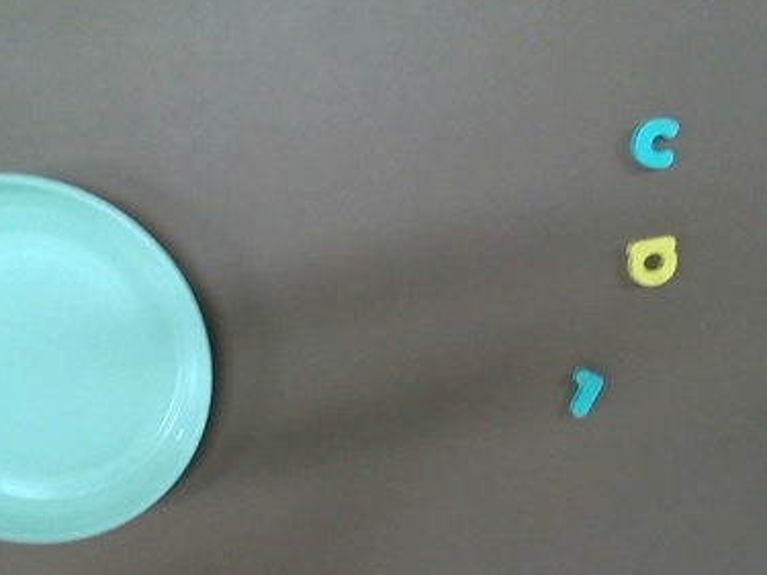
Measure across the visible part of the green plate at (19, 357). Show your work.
Actual size ≈ 19.8 cm
Opposite edges: (19, 174), (19, 541)
Apparent size = 541 − 174 = 367 px
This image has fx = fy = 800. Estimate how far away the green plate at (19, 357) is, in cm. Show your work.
Depth = focal length × actual size ÷ apparent size = 800 × 19.8 ÷ 367 = 43.2 cm
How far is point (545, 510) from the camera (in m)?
0.468
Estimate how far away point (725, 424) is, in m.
0.456
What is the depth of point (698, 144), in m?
0.410
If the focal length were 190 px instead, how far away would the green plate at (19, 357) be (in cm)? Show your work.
Depth = focal length × actual size ÷ apparent size = 190 × 19.8 ÷ 367 = 10.3 cm
